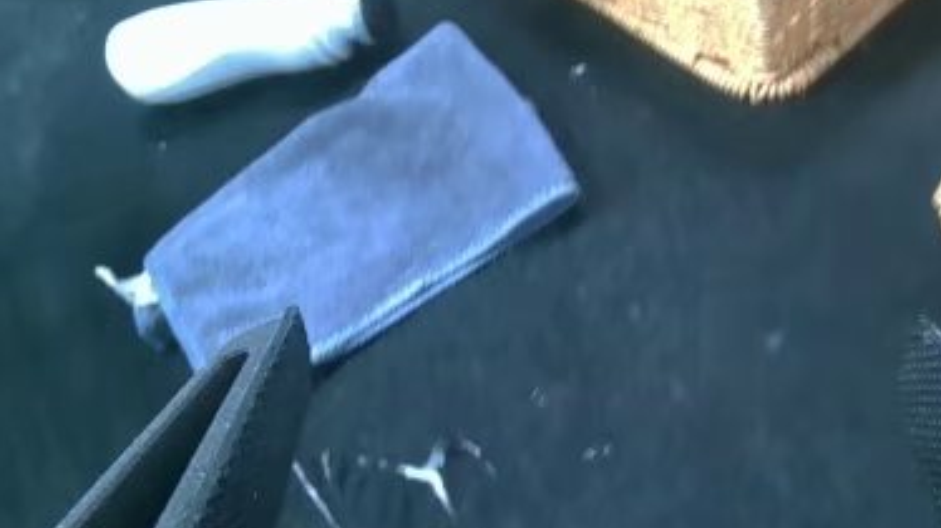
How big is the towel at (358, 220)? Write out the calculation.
Physical size ≈ 17.1 cm
Endpoints: (181, 348), (527, 100)
Apparent size = sqrt((527 - 181)^2 + (348 - 100)^2) = 426 px
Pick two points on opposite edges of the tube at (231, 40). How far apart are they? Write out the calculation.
Physical size ≈ 14.6 cm
Endpoints: (110, 71), (390, 1)
Apparent size = sqrt((390 - 110)^2 + (71 - 1)^2) = 289 px
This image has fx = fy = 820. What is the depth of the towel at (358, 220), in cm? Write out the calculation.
Depth = focal length * physical size / apparent size = 820 * 17.1 / 426 = 32.9 cm
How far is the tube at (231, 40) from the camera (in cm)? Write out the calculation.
Depth = focal length * physical size / apparent size = 820 * 14.6 / 289 = 41.4 cm
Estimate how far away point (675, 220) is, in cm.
31.6
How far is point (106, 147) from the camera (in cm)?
42.7
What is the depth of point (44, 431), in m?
0.356
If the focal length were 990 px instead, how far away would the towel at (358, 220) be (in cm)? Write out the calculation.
Depth = focal length * physical size / apparent size = 990 * 17.1 / 426 = 39.7 cm
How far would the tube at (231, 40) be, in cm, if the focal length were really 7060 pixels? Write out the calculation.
Depth = focal length * physical size / apparent size = 7060 * 14.6 / 289 = 356.7 cm
